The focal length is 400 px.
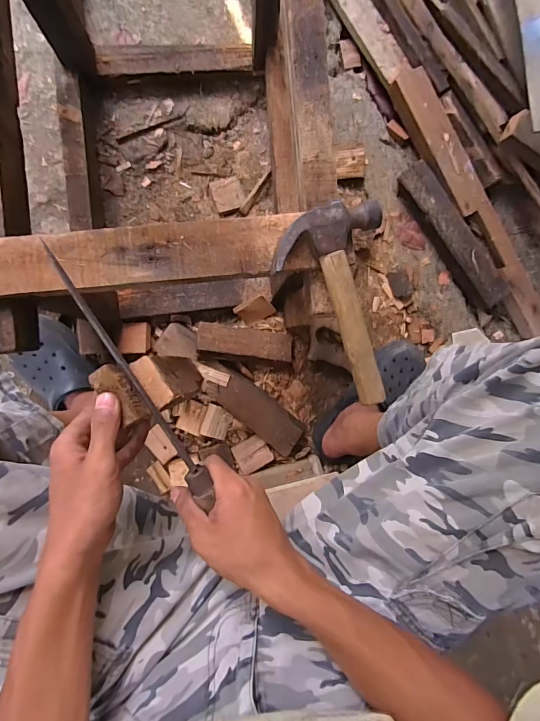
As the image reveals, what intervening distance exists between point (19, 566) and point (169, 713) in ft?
0.577

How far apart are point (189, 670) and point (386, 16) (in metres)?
1.048

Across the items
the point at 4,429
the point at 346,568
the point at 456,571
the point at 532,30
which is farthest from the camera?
the point at 532,30

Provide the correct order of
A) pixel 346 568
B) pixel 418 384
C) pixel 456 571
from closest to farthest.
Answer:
1. pixel 456 571
2. pixel 346 568
3. pixel 418 384

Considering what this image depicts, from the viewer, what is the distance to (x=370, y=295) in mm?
798

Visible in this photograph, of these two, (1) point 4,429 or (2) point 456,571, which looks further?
(1) point 4,429

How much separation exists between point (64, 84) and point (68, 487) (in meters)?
0.703

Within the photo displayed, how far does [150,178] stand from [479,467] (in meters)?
0.751

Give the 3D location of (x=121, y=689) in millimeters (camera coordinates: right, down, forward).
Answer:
(-137, 303, 365)

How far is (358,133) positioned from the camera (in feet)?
2.585

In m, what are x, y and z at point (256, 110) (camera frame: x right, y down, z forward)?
(-0.027, -0.502, 0.796)

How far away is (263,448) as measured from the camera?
0.767m

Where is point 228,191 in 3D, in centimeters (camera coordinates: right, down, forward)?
(-8.1, -33.4, 78.4)

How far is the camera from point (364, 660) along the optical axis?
1.029ft

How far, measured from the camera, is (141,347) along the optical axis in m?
0.746

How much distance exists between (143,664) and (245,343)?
48.5 cm

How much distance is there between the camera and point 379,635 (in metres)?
0.320

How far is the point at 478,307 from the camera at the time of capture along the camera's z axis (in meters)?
0.800

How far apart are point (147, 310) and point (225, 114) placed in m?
0.416

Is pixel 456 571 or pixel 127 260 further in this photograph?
pixel 127 260

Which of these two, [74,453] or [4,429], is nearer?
[74,453]

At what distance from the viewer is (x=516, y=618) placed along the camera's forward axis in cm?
84.0

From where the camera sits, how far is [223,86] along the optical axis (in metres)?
0.775
